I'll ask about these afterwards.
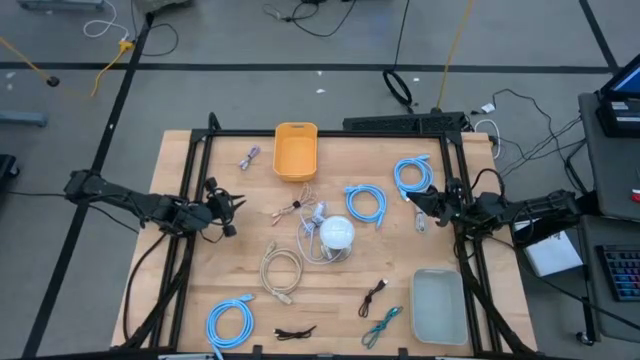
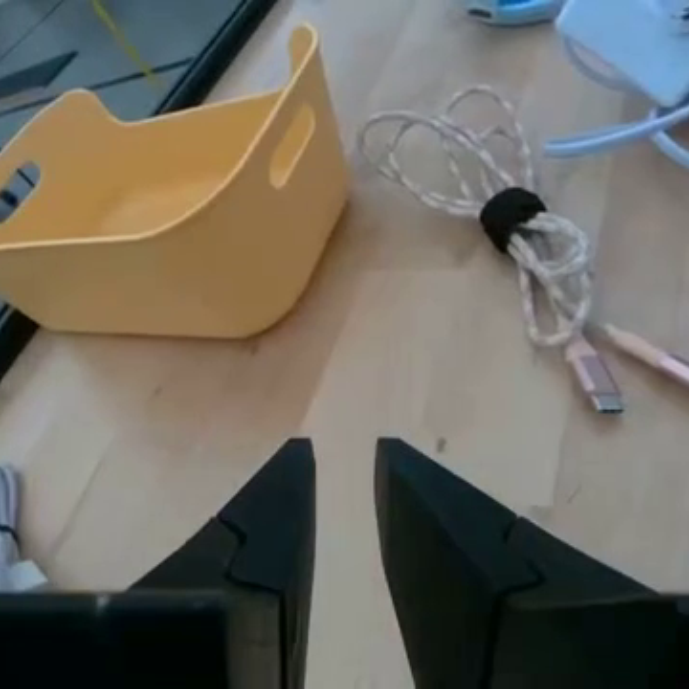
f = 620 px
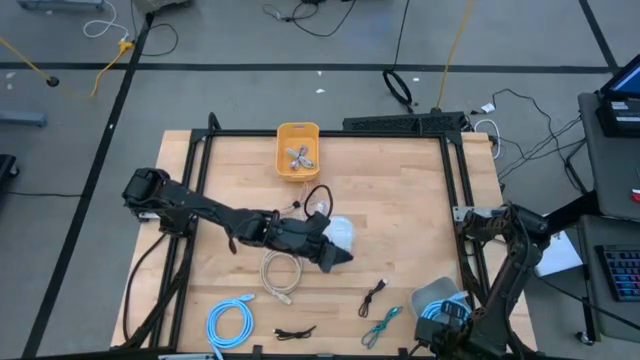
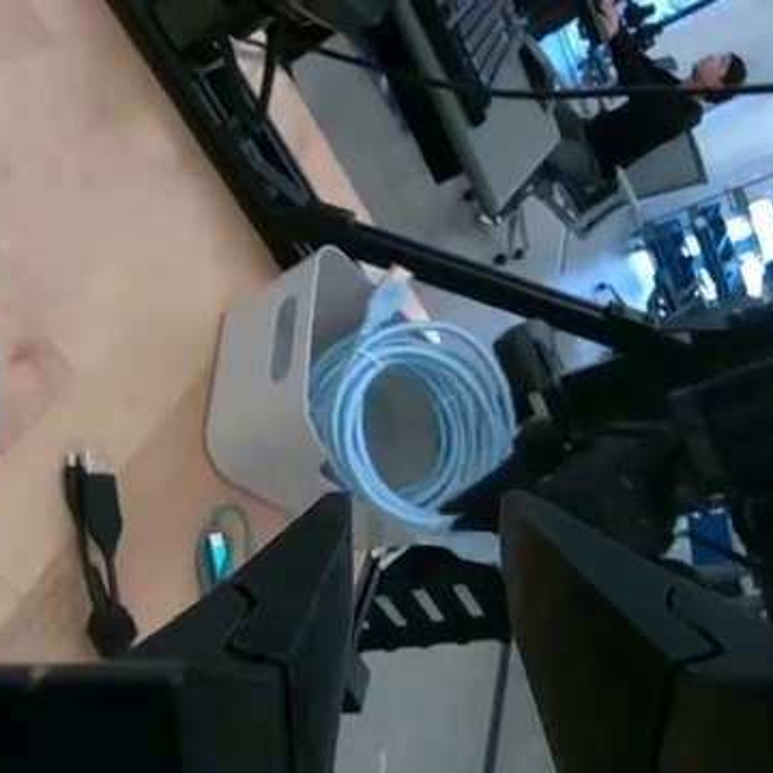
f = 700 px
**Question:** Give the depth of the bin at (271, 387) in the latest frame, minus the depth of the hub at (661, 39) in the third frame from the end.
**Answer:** 0.143 m

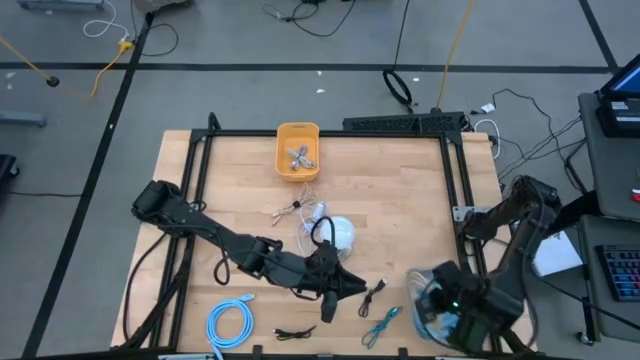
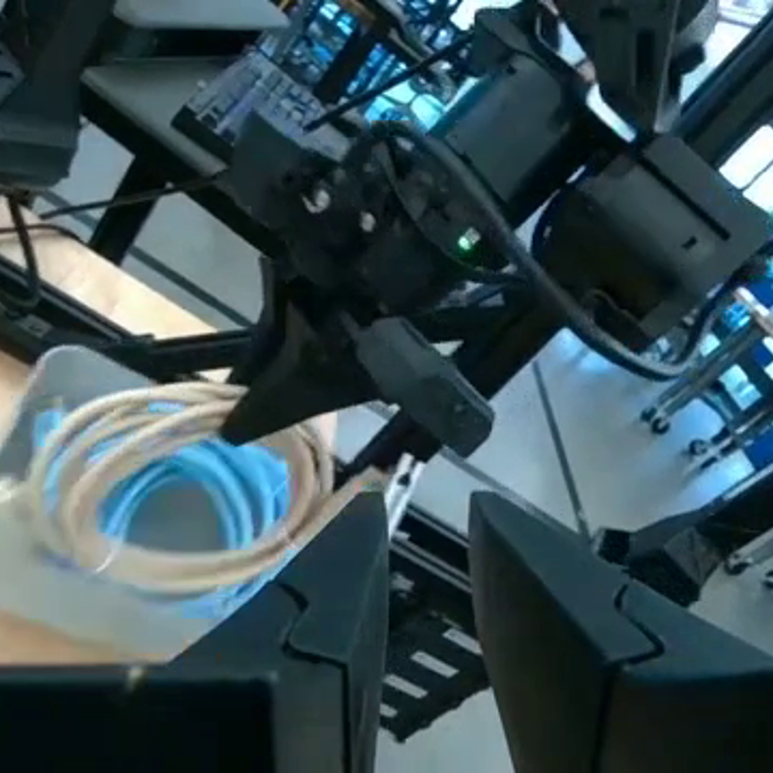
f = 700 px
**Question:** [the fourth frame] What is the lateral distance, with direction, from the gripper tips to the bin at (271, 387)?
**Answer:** Left by 0.059 m

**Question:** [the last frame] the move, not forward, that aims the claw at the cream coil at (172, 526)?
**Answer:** Left by 0.115 m and down by 0.148 m

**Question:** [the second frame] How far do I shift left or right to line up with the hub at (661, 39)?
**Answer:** Right by 0.134 m

